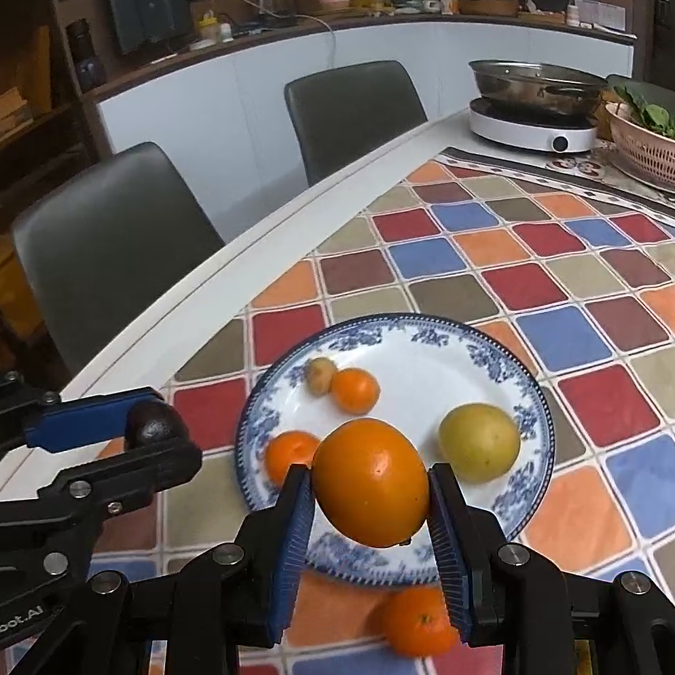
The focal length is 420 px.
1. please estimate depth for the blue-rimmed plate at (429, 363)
Depth: 0.321 m.
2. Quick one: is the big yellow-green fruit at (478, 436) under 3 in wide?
yes
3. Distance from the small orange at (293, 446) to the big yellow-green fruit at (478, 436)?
0.108 m
